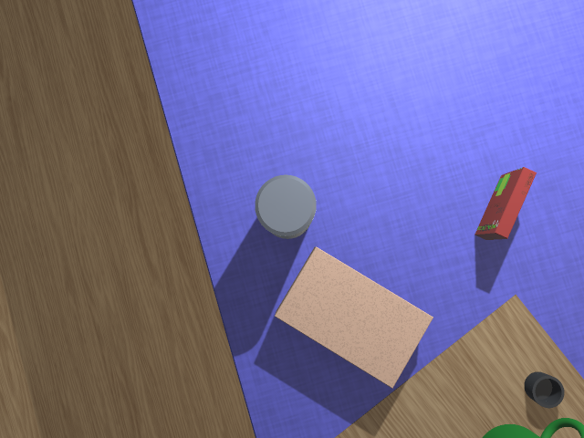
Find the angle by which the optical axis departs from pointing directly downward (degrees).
4
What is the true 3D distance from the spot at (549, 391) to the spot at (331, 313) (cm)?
30.3
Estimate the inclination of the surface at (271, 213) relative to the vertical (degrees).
90
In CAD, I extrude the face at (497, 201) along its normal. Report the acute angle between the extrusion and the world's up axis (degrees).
90
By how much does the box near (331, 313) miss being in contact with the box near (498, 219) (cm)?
12.3
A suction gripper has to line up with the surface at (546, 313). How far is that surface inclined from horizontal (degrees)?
0
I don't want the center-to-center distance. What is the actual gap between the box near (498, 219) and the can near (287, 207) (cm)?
21.5
